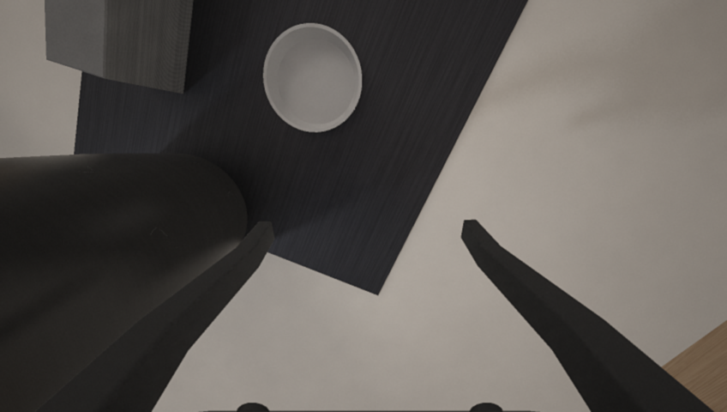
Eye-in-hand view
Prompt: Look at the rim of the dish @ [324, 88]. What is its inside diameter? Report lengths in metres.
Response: 0.063 m

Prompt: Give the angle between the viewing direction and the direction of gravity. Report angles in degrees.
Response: 16°

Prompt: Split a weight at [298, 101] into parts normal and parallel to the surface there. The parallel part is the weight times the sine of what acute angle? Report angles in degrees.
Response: 0°

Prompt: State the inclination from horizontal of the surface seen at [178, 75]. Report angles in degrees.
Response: 90°

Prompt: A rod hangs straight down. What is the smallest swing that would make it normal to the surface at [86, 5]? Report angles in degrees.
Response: 0°

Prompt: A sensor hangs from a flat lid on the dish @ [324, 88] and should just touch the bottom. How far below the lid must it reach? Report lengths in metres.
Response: 0.011 m

